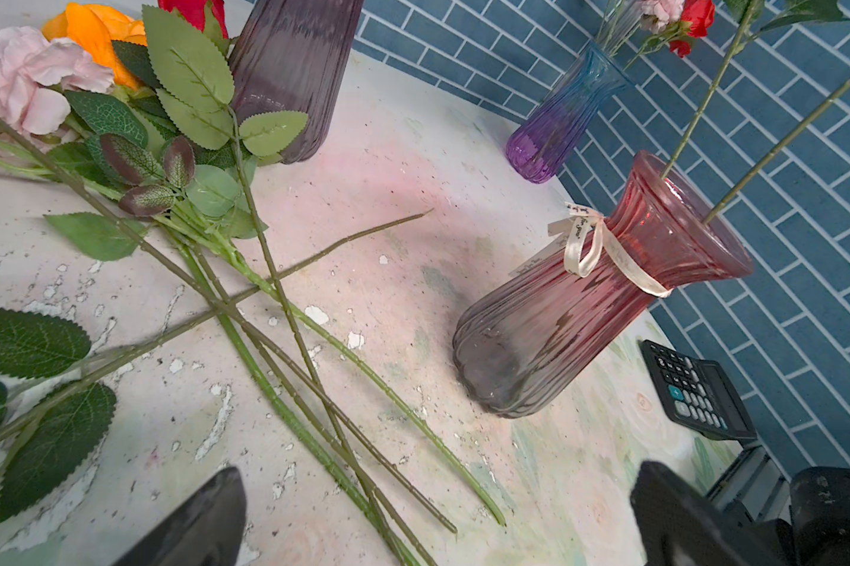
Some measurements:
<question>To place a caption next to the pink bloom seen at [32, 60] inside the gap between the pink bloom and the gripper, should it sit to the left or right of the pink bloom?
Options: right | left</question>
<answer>right</answer>
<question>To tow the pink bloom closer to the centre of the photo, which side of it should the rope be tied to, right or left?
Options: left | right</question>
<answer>right</answer>
